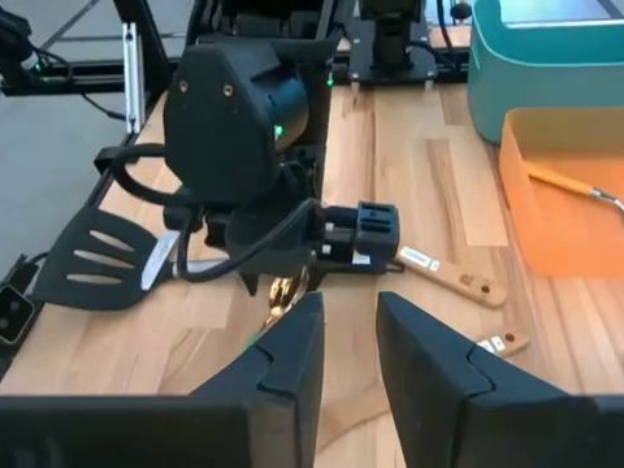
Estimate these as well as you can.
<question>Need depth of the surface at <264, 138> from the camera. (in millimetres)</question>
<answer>~199 mm.</answer>
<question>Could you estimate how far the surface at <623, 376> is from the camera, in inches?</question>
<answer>~13.2 in.</answer>
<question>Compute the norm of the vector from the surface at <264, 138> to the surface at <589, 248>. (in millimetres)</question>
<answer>~314 mm.</answer>
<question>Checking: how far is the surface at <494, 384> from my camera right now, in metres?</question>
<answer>~0.061 m.</answer>
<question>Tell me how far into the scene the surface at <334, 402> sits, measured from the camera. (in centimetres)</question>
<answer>~34.2 cm.</answer>
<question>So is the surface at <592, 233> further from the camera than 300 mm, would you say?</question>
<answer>Yes.</answer>
